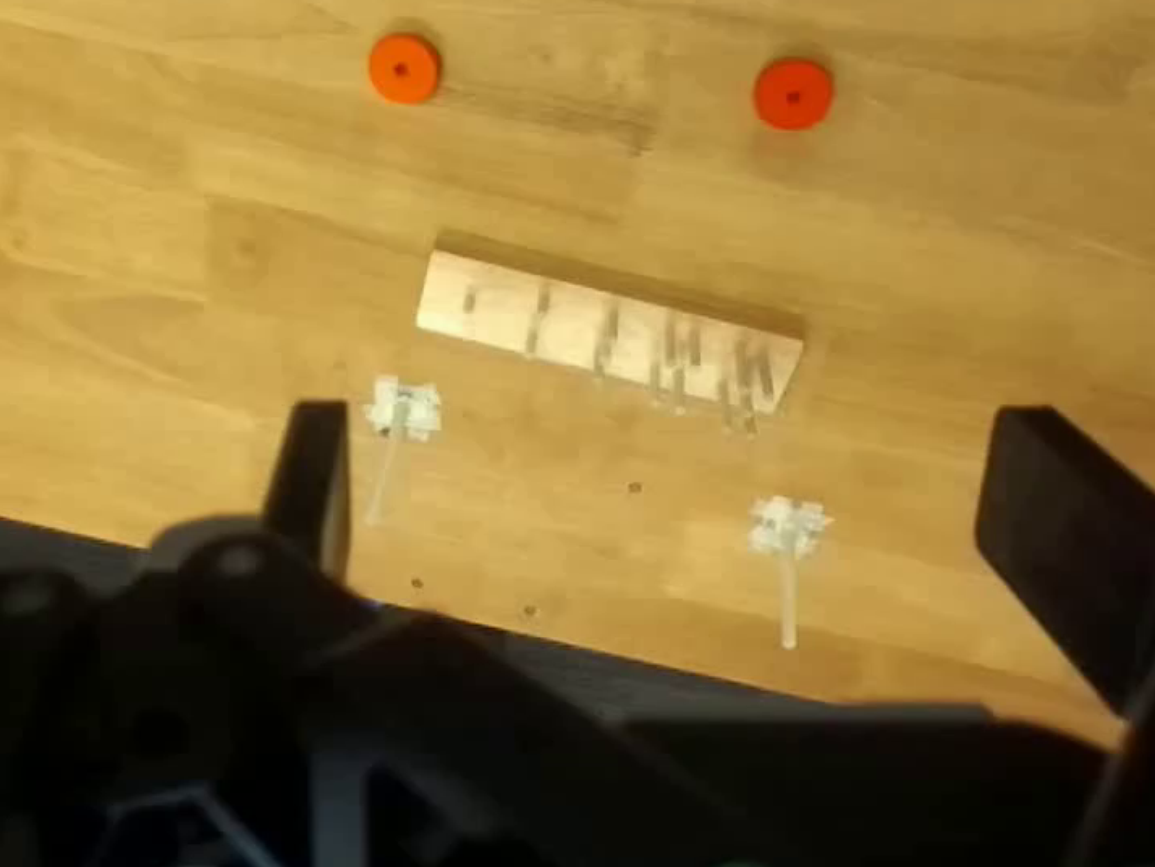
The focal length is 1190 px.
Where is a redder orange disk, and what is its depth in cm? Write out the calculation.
Location: (795, 96)
Opposite edges: (753, 93), (833, 93)
Apparent span = 833 - 753 = 80 px
Real span ≈ 3.9 cm
Distance = focal length * real span / apparent span = 1190 * 3.9 / 80 = 58.0 cm
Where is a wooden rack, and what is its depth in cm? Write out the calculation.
Location: (503, 304)
Opposite edges: (421, 294), (790, 378)
Apparent span = sqrt((790 - 421)^2 + (378 - 294)^2) = 378 px
Real span ≈ 21.5 cm
Distance = focal length * real span / apparent span = 1190 * 21.5 / 378 = 67.7 cm
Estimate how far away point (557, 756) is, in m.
0.082
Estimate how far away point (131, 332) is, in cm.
73.8
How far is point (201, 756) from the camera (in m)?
0.106
